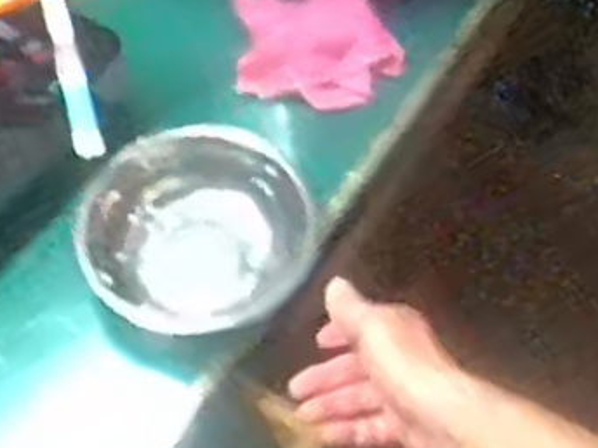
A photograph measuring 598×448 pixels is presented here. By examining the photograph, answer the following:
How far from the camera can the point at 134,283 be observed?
770mm

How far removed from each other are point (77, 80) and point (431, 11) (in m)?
0.31

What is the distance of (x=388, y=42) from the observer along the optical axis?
899 mm

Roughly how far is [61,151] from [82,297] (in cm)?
10.5

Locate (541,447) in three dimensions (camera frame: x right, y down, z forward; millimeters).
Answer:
(125, 115, 547)

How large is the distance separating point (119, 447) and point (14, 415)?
0.08 meters

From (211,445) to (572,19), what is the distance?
41.5 cm

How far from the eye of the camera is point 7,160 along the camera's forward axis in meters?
0.75

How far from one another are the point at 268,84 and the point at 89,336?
9.98 inches

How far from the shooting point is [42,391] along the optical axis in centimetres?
76.5

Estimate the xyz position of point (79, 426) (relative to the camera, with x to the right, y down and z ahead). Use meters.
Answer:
(-0.156, 0.144, 0.770)

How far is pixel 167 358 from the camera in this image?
77.8 centimetres

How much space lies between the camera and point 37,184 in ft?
2.48

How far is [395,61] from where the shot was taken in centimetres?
88.2

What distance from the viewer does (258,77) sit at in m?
0.88

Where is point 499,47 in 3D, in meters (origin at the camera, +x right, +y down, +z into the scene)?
(0.156, -0.137, 0.822)

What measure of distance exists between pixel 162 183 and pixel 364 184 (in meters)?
0.15

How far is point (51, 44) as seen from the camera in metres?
0.81
